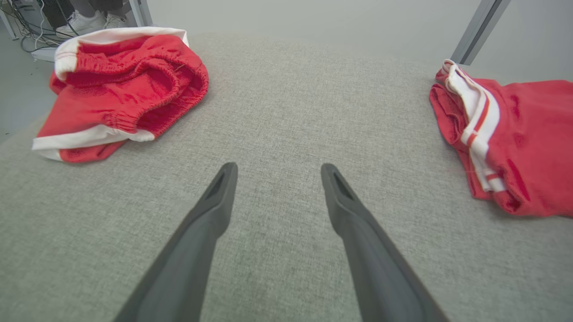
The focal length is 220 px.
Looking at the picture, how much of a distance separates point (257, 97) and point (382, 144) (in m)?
0.126

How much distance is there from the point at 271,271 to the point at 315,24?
2.192 feet

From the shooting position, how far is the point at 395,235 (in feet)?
0.428

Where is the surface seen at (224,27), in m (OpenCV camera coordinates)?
(-0.199, -0.413, 0.694)

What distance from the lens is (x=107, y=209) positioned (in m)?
0.141

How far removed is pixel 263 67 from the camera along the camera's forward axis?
27.0 centimetres

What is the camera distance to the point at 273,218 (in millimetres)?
137

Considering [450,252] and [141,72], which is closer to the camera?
[450,252]

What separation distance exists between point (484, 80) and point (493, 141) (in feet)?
0.357

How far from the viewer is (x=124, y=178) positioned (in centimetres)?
15.6

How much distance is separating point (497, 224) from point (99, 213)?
25.7 centimetres

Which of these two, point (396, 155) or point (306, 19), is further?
point (306, 19)

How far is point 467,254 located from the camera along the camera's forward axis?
124mm

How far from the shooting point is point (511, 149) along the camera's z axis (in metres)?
0.145

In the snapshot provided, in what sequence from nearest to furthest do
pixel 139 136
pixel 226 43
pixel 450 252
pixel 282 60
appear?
pixel 450 252 < pixel 139 136 < pixel 282 60 < pixel 226 43

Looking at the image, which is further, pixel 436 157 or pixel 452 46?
pixel 452 46

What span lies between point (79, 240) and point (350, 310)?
162mm

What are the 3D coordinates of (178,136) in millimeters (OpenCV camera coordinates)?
(-90, -16, 182)

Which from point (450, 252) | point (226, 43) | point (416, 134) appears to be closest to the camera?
point (450, 252)

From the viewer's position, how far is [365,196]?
147 millimetres

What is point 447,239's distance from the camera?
129 millimetres

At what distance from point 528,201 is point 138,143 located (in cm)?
27.2

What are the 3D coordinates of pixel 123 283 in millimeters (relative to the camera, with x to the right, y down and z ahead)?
(-88, 69, 115)
